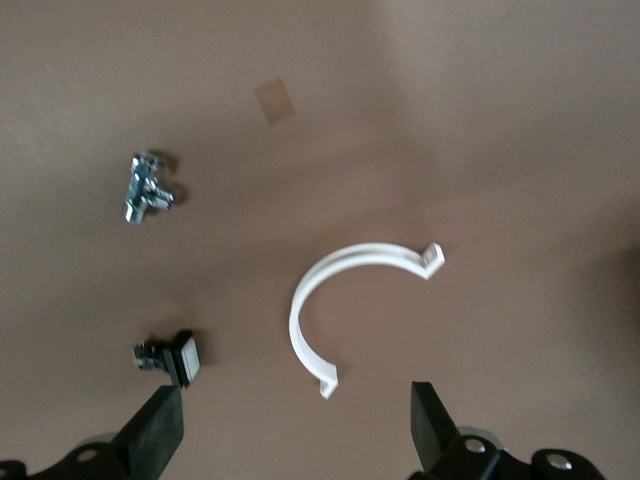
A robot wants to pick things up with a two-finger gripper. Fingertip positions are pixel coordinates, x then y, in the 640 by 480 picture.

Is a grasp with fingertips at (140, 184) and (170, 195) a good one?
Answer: No

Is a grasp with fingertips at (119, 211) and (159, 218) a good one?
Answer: Yes

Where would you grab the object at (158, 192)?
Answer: [[121, 180], [188, 200]]

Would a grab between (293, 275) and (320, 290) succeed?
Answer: Yes

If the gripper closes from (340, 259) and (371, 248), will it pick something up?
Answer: No

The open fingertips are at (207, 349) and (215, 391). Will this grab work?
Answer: No

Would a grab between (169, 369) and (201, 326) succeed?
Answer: No

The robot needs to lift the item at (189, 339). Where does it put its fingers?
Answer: [[170, 331], [202, 371]]

